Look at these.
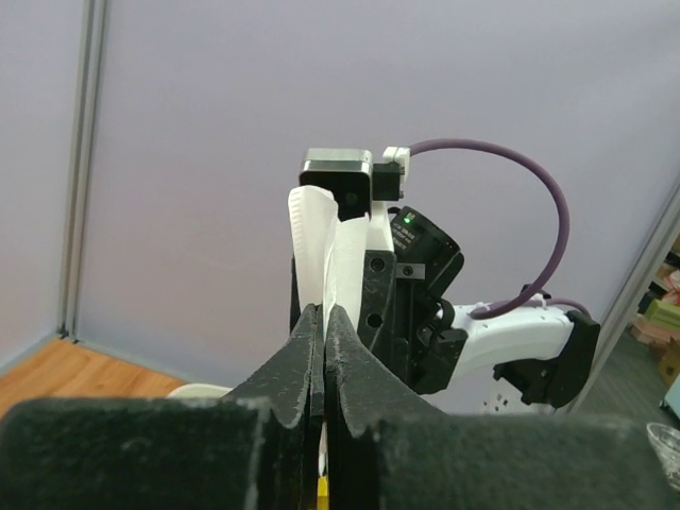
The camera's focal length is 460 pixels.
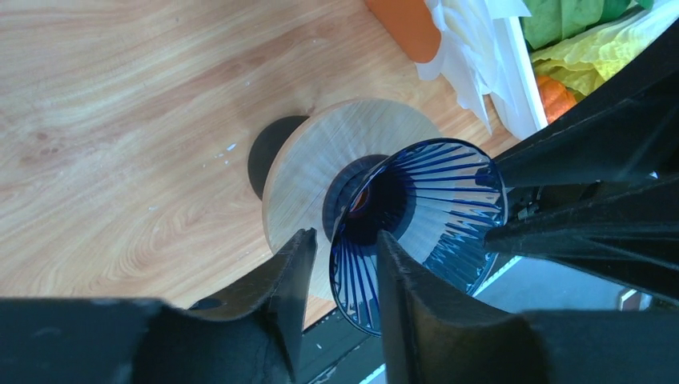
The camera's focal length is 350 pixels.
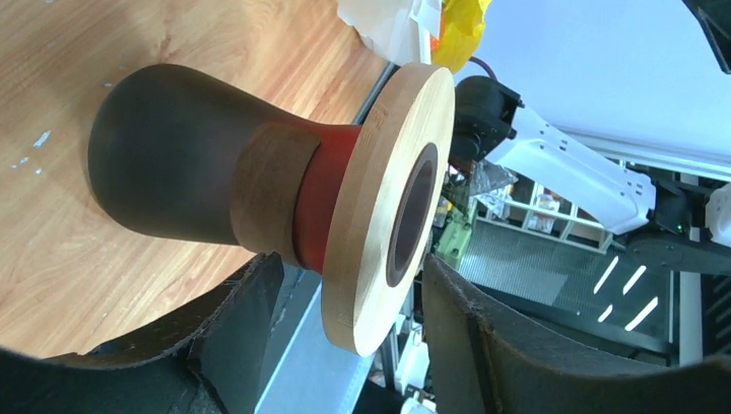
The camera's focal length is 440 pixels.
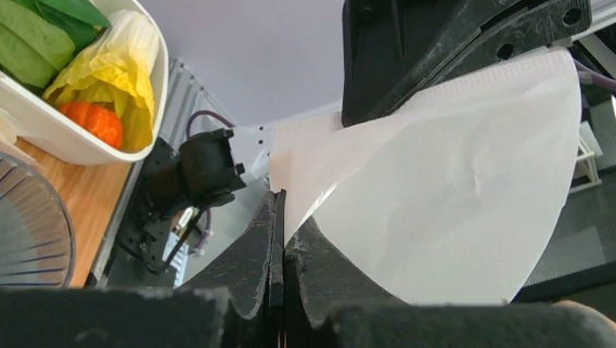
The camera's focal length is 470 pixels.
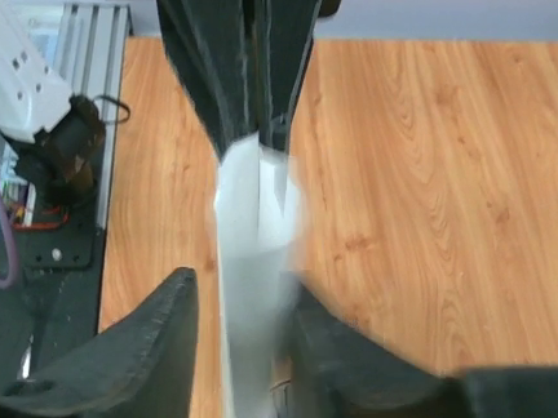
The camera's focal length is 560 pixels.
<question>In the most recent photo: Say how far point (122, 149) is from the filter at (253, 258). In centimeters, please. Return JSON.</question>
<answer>{"result_cm": 57.2}</answer>
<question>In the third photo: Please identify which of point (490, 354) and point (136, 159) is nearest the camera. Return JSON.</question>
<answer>{"result": "point (490, 354)"}</answer>
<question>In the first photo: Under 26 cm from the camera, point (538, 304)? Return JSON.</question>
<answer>{"result": false}</answer>
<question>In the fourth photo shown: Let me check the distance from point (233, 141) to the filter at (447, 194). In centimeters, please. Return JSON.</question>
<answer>{"result_cm": 44.7}</answer>
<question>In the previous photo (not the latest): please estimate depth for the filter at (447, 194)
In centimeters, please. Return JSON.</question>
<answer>{"result_cm": 14.6}</answer>
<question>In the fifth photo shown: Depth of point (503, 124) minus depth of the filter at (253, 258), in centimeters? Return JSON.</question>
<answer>{"result_cm": 61.4}</answer>
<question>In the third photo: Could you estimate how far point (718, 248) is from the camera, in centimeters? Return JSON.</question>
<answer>{"result_cm": 48.1}</answer>
